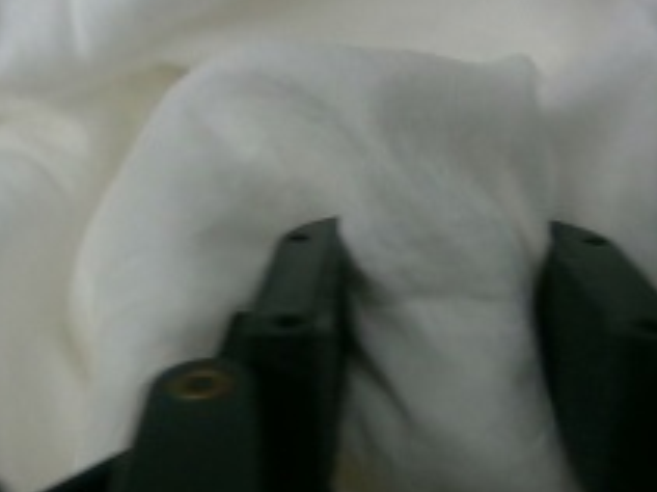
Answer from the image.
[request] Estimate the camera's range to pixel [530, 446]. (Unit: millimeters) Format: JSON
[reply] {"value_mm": 83}
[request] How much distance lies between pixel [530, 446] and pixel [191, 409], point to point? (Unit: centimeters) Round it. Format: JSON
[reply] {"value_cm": 4}
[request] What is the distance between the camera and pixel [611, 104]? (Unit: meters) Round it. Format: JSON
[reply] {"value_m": 0.11}
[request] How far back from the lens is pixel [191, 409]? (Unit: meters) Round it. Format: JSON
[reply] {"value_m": 0.07}
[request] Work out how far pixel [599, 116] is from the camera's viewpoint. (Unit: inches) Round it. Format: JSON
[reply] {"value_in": 5}
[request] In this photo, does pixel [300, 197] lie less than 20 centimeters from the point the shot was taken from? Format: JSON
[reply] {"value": true}
